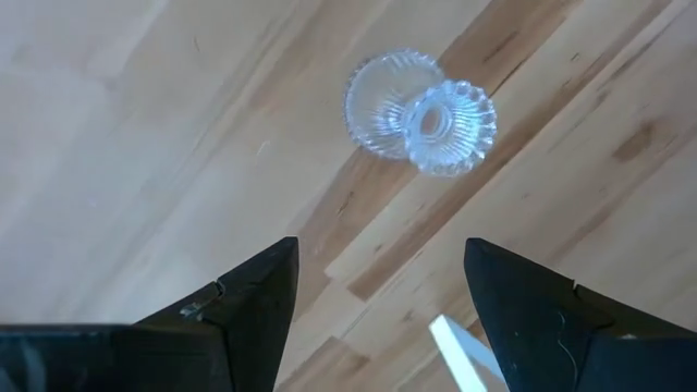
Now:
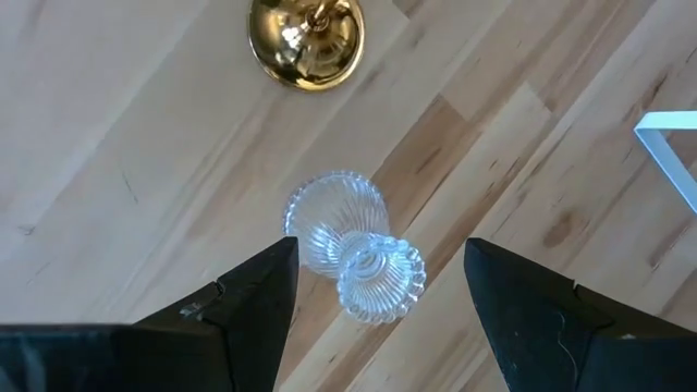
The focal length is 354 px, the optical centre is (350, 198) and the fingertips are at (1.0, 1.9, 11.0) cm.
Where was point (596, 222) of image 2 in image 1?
[682, 140]
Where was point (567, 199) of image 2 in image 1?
[651, 109]
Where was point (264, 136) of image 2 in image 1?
[325, 9]
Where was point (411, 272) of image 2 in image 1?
[480, 127]
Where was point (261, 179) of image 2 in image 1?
[322, 54]
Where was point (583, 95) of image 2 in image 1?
out of view
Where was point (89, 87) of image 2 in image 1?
out of view
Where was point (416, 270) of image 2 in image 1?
[486, 123]
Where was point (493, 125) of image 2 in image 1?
[579, 11]
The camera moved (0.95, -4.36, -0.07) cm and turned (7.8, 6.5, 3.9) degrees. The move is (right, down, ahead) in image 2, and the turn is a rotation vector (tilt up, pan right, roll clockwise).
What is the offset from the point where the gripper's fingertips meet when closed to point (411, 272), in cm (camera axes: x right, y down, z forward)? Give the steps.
Match in image 1: (480, 127)
Lens distortion: small
Corrected for the turn = (480, 127) rotated by (-7.8, -6.5, -3.9) degrees = (431, 171)
Shift in y = 171 − 272 = -101 px
Pixels from centre = 171 − 198 = -27 px
Depth = (focal length × move down − pixels from centre × move ahead) / shift = (354 × (-4.36) − (-27) × (-0.07)) / (-101) = (-1543.44 − 1.89) / (-101) = -1545.33 / (-101) = 15.3 cm
Right of the camera = (x − centre x) × depth / focal length = (411 − 350) × 15.3 / 354 = 2.6 cm
Down from the camera = (y − centre y) × depth / focal length = (272 − 198) × 15.3 / 354 = 3.2 cm
Offset = (right, down, depth) − fingertips = (2.6, 3.2, 15.3) − (1.0, 1.9, 11.0) = (1.6, 1.3, 4.3) cm
Between the fingers? no
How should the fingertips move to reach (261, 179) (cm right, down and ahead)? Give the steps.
Match in image 1: (322, 54)
Lens distortion: small
Corrected for the turn = (322, 54) rotated by (-7.8, -6.5, -3.9) degrees = (275, 109)
Shift in y = 109 − 179 = -70 px
Pixels from centre = 109 − 198 = -89 px
Depth = (focal length × move down − pixels from centre × move ahead) / shift = (354 × (-4.36) − (-89) × (-0.07)) / (-70) = (-1543.44 − 6.23) / (-70) = -1549.67 / (-70) = 22.1 cm
Right of the camera = (x − centre x) × depth / focal length = (261 − 350) × 22.1 / 354 = -5.6 cm
Down from the camera = (y − centre y) × depth / focal length = (179 − 198) × 22.1 / 354 = -1.2 cm
Offset = (right, down, depth) − fingertips = (-5.6, -1.2, 22.1) − (1.0, 1.9, 11.0) = (-6.6, -3.1, 11.1) cm
Between the fingers? no
